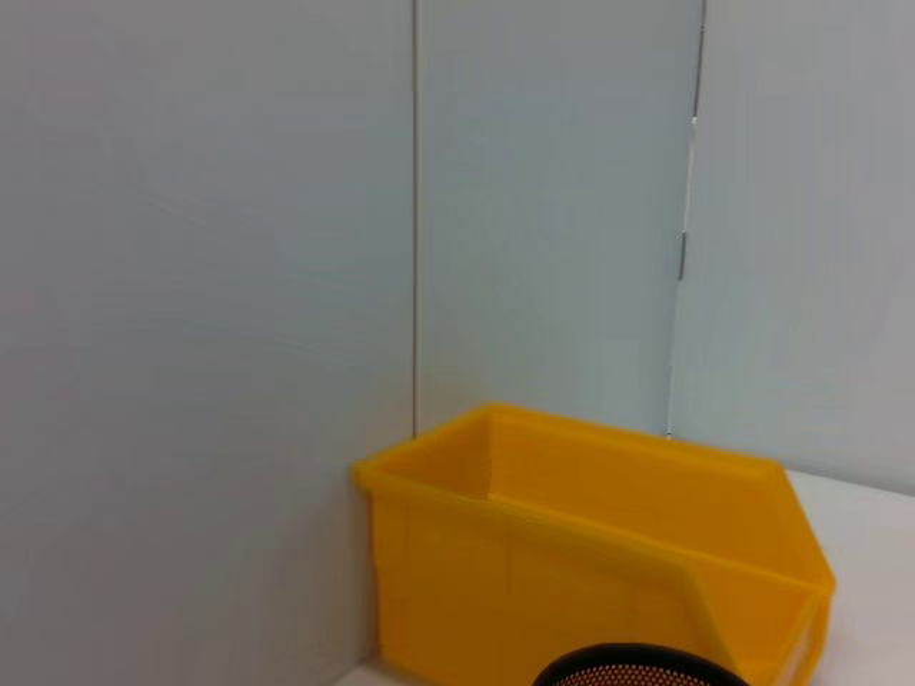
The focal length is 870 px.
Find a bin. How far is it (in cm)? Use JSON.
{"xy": [602, 559], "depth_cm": 38.2}
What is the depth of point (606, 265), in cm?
68.0
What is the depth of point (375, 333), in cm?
45.8
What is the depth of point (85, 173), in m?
0.310
